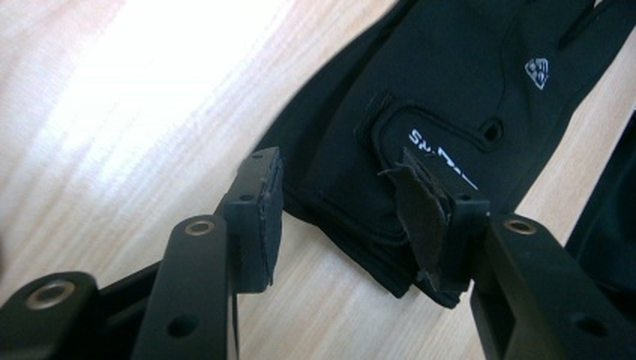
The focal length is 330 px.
Estimate the camera's range to the spot at pixel (330, 293). Answer in cm.
14.6 centimetres
Which one is farther, camera-wise: the spot at pixel (206, 177) or the spot at pixel (242, 216)?
the spot at pixel (206, 177)
Camera distance of the spot at pixel (291, 236), in cm?
14.7 centimetres
Depth of the spot at pixel (176, 41) from the viewer, in cm?
14.9 centimetres
